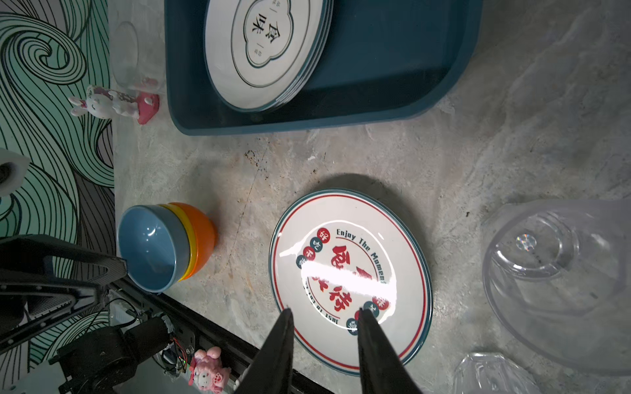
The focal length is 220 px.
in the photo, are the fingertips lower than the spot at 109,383 no
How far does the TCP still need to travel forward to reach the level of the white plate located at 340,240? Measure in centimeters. 15.6 cm
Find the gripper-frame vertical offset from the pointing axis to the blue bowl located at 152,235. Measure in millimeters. down: 123 mm
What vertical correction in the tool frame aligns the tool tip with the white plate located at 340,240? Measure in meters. down: 0.081 m
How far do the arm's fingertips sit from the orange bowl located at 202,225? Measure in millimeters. 306 mm
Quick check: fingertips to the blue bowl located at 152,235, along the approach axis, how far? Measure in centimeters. 22.2 cm
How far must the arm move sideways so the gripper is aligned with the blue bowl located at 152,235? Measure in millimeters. left: 267 mm
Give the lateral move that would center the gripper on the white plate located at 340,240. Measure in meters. right: 0.022 m
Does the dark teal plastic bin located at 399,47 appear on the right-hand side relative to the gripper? yes
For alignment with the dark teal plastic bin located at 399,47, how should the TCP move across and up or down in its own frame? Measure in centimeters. right: 7.8 cm, up: 11.1 cm
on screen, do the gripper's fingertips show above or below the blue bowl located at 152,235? below
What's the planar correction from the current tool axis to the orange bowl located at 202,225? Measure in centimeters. left: 18.3 cm, down: 10.4 cm
